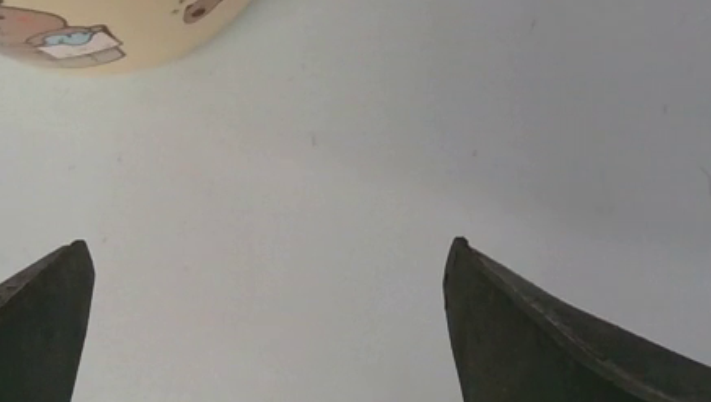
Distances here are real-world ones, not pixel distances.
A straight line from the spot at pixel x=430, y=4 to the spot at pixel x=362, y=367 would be 17.7 cm long.
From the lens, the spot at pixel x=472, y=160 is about 33.6 cm away.
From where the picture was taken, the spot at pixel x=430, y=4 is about 34.8 cm away.
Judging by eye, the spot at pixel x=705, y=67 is 33.5 cm from the camera.
